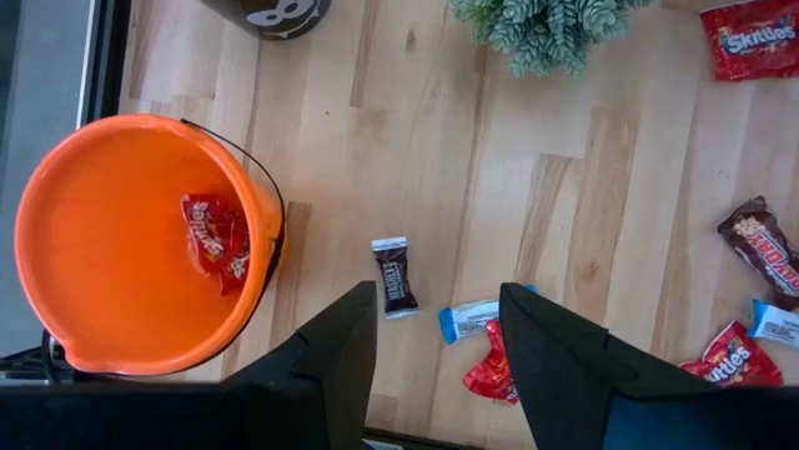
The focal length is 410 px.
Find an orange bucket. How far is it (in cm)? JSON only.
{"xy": [137, 314], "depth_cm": 30.2}
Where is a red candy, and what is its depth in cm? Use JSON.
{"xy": [750, 29], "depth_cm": 34.3}
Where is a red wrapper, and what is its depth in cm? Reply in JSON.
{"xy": [737, 363], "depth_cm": 34.6}
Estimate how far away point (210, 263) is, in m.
0.37
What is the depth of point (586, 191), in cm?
36.4
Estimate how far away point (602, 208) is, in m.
0.36
